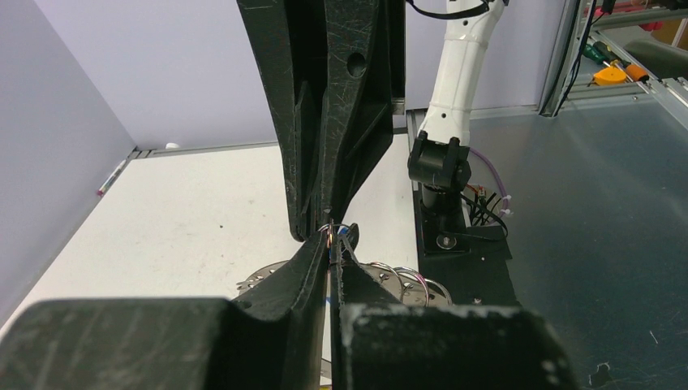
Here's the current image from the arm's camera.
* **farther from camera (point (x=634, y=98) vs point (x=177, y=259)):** Point (x=634, y=98)
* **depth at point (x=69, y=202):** 774 mm
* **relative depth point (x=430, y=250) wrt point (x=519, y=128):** -176 mm
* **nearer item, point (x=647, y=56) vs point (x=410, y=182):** Point (x=410, y=182)
